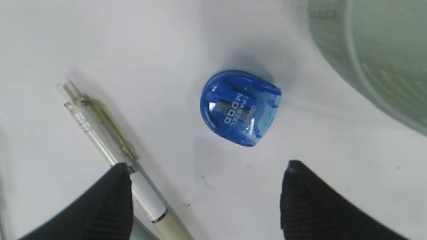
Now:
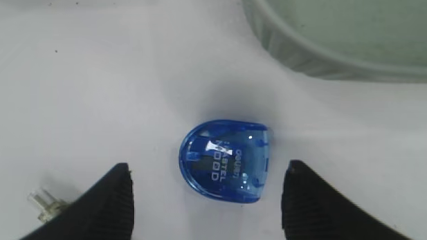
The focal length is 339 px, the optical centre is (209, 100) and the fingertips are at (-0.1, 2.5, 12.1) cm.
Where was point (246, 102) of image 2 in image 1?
[270, 64]
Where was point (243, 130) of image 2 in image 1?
[262, 90]
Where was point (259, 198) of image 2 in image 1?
[254, 145]
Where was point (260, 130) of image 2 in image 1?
[275, 94]
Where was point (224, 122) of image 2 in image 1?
[249, 78]
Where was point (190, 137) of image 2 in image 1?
[215, 81]
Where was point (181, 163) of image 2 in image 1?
[202, 101]
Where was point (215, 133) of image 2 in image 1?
[238, 85]
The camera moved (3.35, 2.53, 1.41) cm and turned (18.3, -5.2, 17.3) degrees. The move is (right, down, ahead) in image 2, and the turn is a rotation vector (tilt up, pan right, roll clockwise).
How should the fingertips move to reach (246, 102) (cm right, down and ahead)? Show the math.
Match in image 1: (270, 64)
Lens distortion: small
Corrected for the turn = (270, 64) rotated by (-18.3, 5.2, -17.3) degrees = (305, 150)
Parallax in x = 305 - 246 = 59 px
Pixels from centre = 305 - 209 = 96 px
Depth = (focal length × move right - pixels from centre × move ahead) / parallax = (339 × 3.35 - 96 × 1.41) / 59 = (1135.65 - 135.36) / 59 = 1000.29 / 59 = 17.0 cm
Right of the camera = (x - centre x) × depth / focal length = (246 - 209) × 17.0 / 339 = 1.9 cm
Down from the camera = (y - centre y) × depth / focal length = (102 - 100) × 17.0 / 339 = 0.1 cm
Offset = (right, down, depth) - fingertips = (1.9, 0.1, 17.0) - (-0.1, 2.5, 12.1) = (2.0, -2.4, 4.9) cm
Would the fingertips close on that exact spot? no
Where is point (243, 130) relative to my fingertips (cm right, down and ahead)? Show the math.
Match in image 1: (262, 90)
Lens distortion: small
Corrected for the turn = (262, 90) rotated by (-18.3, 5.2, -17.3) degrees = (307, 179)
Parallax in x = 307 - 243 = 64 px
Pixels from centre = 307 - 209 = 98 px
Depth = (focal length × move right - pixels from centre × move ahead) / parallax = (339 × 3.35 - 98 × 1.41) / 64 = (1135.65 - 138.18) / 64 = 997.47 / 64 = 15.6 cm
Right of the camera = (x - centre x) × depth / focal length = (243 - 209) × 15.6 / 339 = 1.6 cm
Down from the camera = (y - centre y) × depth / focal length = (130 - 100) × 15.6 / 339 = 1.4 cm
Offset = (right, down, depth) - fingertips = (1.6, 1.4, 15.6) - (-0.1, 2.5, 12.1) = (1.7, -1.1, 3.5) cm
Would the fingertips close on that exact spot? no
